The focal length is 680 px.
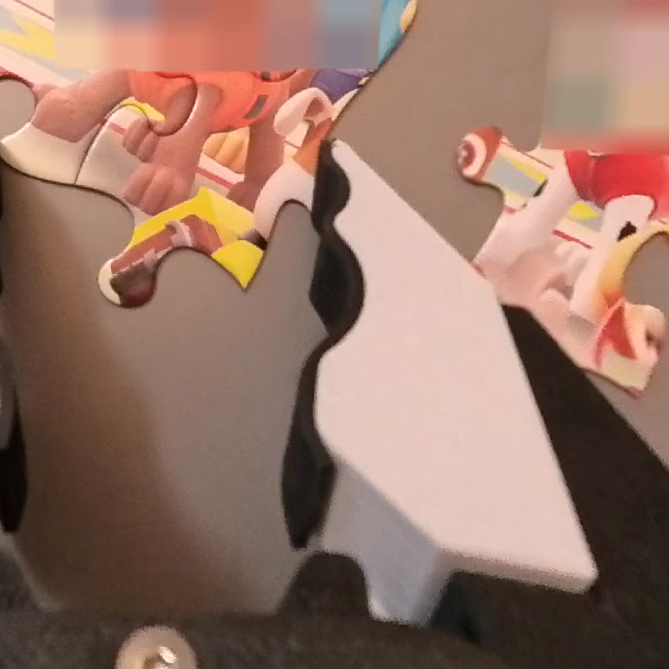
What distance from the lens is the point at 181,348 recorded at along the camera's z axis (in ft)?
0.480

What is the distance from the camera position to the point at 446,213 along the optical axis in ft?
0.532

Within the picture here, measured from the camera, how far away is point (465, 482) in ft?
0.252

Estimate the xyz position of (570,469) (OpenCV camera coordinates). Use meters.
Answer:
(0.022, 0.012, 0.081)

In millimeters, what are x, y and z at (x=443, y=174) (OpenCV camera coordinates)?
(23, -38, 162)

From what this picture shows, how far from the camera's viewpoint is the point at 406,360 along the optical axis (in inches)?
3.45

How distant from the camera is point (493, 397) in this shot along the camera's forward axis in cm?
8.6

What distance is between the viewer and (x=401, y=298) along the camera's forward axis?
96mm

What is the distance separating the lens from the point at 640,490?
81 mm

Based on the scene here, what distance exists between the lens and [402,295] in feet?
0.315

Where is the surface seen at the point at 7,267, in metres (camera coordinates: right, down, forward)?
(-0.071, -0.014, 0.136)

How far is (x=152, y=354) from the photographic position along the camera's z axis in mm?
145
